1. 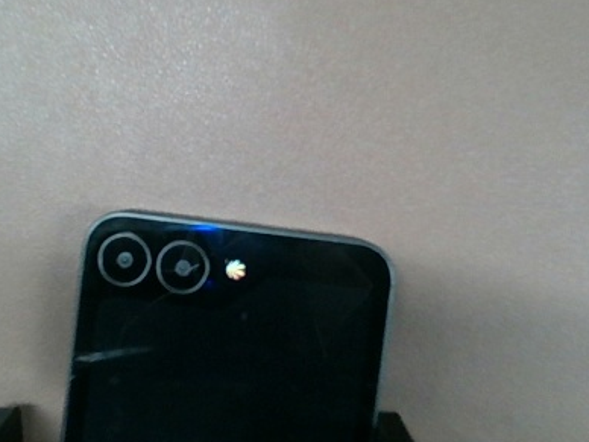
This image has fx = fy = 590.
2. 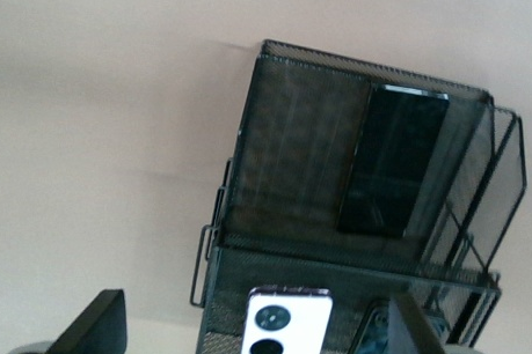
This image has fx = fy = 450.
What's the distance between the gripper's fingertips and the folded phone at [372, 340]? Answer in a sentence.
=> Distance is 30.3 cm.
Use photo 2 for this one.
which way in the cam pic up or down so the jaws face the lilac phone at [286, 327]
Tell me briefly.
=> Down, as the camera sees it.
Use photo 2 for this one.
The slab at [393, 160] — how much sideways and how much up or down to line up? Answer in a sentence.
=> You'd go 12.0 cm right and 0.4 cm up.
